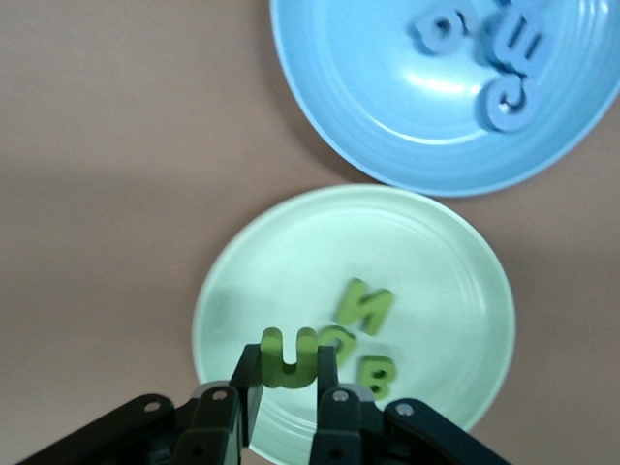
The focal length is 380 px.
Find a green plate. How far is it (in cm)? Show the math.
Location: (283, 275)
Opposite edges: (211, 269), (514, 323)
Size in the image = √((514 − 211)² + (323 − 269)²) = 308 px
Real size ≈ 18.7 cm
Depth = focal length × real size / size in the image = 380 × 18.7 / 308 = 23.1 cm
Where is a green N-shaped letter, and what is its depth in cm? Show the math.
Location: (358, 305)
Opposite edges: (344, 298), (385, 316)
Size in the image = √((385 − 344)² + (316 − 298)²) = 45 px
Real size ≈ 2.9 cm
Depth = focal length × real size / size in the image = 380 × 2.9 / 45 = 24.5 cm
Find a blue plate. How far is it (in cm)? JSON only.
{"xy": [397, 107], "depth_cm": 22.0}
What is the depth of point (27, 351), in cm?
24.8
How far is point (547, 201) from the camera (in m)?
0.243
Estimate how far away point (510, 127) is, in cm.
22.1
